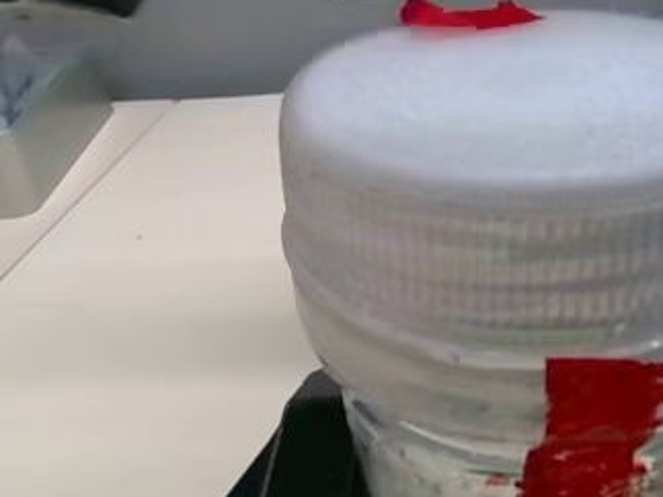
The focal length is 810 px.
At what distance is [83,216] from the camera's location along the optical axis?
521mm

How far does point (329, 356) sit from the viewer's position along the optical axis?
0.061 m

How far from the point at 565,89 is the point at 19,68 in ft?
2.151

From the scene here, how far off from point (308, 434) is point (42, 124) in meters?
0.536

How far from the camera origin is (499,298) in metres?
0.051

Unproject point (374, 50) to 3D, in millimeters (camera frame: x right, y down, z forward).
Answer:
(4, -16, 66)

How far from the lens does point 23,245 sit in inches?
19.61

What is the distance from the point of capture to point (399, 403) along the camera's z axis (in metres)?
0.058

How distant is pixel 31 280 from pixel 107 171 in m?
0.140

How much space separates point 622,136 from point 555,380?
17mm

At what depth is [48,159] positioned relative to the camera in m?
0.560

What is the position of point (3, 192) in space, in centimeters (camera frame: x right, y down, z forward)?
(-19.8, -3.4, 52.3)

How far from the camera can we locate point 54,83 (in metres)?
0.602

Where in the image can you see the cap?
(540, 189)

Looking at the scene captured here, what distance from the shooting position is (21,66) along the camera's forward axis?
652 millimetres
